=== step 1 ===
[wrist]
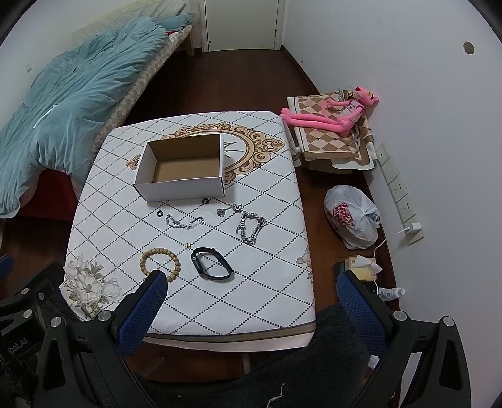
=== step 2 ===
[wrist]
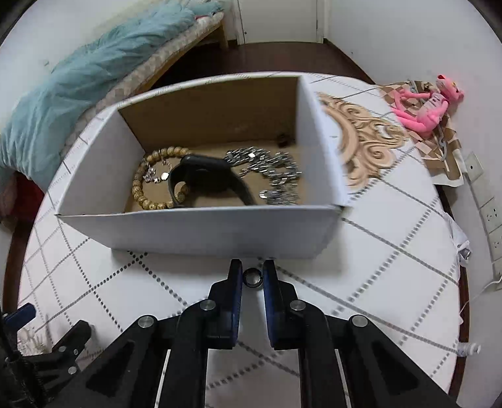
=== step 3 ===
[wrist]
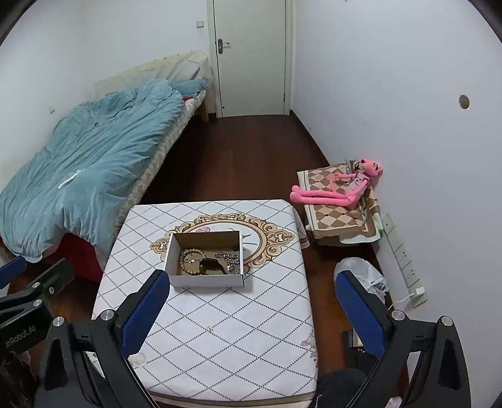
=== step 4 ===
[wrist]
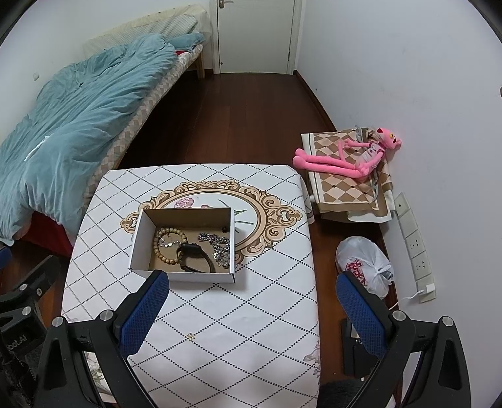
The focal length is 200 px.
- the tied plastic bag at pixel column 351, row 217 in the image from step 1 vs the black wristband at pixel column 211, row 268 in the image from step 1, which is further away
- the tied plastic bag
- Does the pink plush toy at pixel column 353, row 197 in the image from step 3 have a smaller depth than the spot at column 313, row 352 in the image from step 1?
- no
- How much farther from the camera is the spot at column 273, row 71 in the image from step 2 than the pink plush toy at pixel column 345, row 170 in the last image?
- 41.0 cm
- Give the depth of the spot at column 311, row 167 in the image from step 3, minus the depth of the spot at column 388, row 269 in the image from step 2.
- 145.6 cm
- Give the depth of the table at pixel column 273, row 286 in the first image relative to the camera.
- 33.3 cm
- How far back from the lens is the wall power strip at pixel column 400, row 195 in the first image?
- 64.8 cm
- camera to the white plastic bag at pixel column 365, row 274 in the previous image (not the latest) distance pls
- 73.1 cm
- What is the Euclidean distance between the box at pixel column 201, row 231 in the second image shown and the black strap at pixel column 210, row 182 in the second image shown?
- 6.8 cm
